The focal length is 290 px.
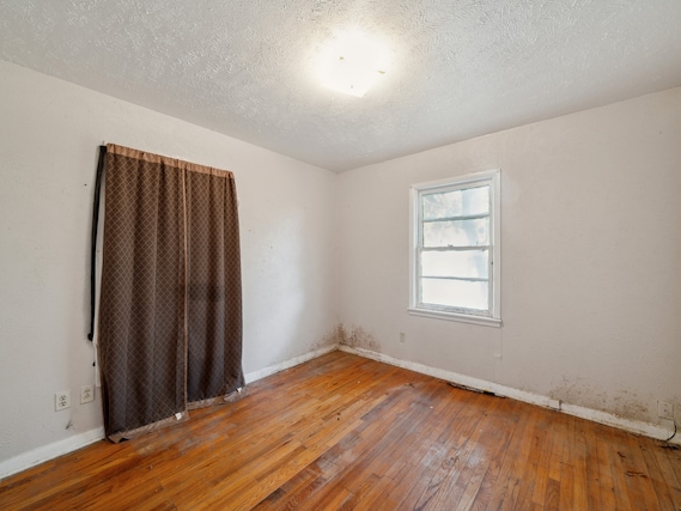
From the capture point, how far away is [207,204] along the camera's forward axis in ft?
8.64

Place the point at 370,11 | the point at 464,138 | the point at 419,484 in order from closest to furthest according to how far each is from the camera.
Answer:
the point at 370,11 < the point at 419,484 < the point at 464,138

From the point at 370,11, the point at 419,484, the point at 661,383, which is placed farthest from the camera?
the point at 661,383

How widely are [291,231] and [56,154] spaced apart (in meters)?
2.02

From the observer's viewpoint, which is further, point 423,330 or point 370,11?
point 423,330

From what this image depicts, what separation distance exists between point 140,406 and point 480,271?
314cm

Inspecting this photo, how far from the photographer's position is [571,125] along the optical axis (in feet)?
7.59

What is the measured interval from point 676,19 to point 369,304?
3.23 metres

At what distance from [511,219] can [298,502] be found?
2670 mm

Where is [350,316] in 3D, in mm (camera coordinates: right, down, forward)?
(139, 837, 3942)

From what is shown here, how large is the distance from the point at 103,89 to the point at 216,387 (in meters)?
2.48

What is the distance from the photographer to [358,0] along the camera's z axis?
1.31 m

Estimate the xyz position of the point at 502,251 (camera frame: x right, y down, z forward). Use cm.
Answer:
(153, -3, 267)

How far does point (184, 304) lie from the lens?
8.06 feet

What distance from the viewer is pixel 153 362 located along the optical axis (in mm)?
2281

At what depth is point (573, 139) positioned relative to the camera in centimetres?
230

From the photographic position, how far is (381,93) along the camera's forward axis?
2.07 metres

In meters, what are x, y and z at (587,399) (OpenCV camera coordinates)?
(1.97, 1.15, 2.24)

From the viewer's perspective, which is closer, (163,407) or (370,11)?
(370,11)

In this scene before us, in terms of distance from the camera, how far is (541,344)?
2454 millimetres

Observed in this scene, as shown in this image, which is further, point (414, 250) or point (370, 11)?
point (414, 250)

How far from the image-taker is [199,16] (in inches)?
56.3

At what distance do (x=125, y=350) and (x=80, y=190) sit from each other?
116cm
